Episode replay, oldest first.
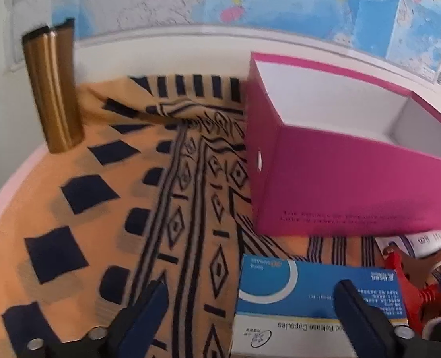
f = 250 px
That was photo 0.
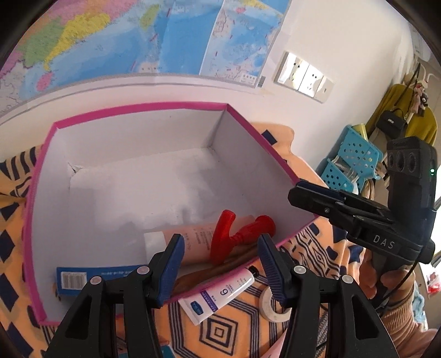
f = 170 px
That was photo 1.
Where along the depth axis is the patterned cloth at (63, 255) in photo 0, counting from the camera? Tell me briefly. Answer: Close to 0.176 m.
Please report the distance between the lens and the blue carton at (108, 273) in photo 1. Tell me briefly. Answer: I'd say 0.110 m.
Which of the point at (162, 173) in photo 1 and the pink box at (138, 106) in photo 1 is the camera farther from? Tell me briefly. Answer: The point at (162, 173) in photo 1 sits farther back.
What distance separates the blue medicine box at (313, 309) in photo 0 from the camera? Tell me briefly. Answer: The camera is 0.109 m from the blue medicine box at (313, 309) in photo 0.
